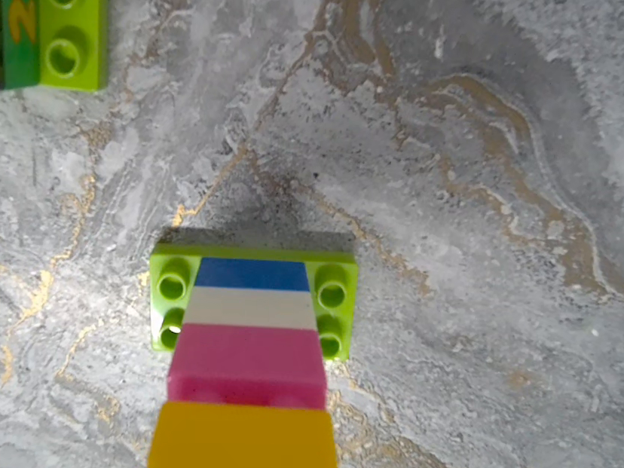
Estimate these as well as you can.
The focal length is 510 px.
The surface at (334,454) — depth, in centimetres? about 8.7 cm
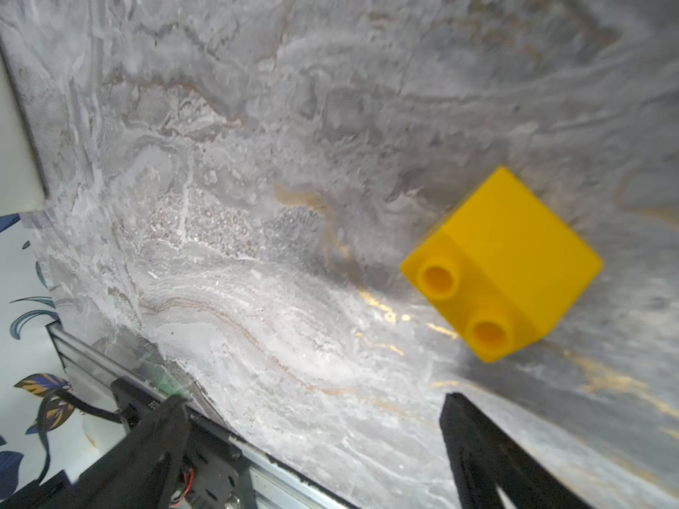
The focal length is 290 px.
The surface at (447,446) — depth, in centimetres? about 9.9 cm
